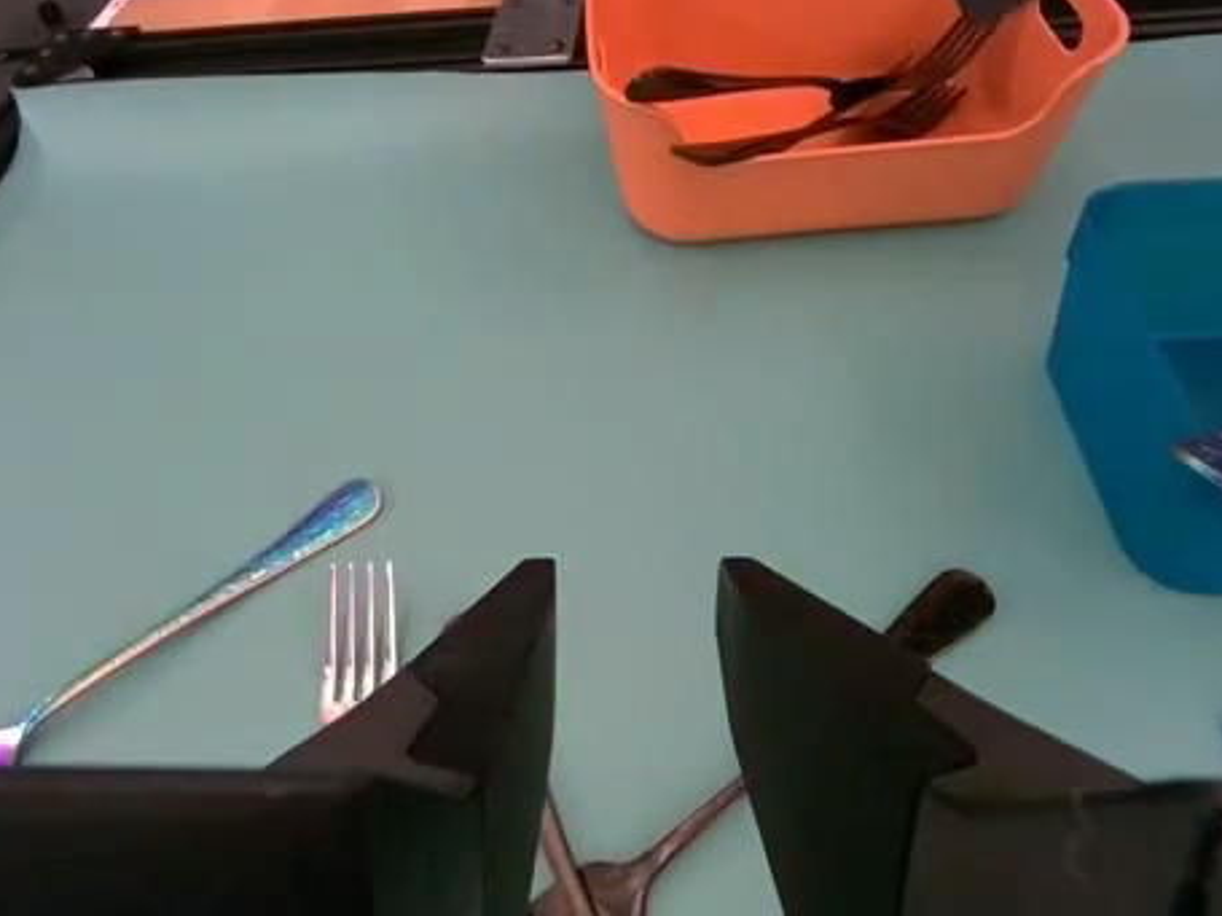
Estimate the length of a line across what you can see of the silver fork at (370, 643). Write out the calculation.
Physical size ≈ 2.4 cm
Endpoints: (326, 643), (396, 643)
Size in pixels = 396 - 326 = 70 px
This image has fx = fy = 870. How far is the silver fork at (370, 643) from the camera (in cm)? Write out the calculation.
Distance from the camera = focal length * physical size / size in pixels = 870 * 2.4 / 70 = 29.8 cm
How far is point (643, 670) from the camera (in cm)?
27.0
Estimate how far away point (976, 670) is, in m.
0.26
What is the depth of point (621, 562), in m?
0.29
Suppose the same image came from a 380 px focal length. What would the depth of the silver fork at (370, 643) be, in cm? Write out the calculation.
Distance from the camera = focal length * physical size / size in pixels = 380 * 2.4 / 70 = 13.0 cm
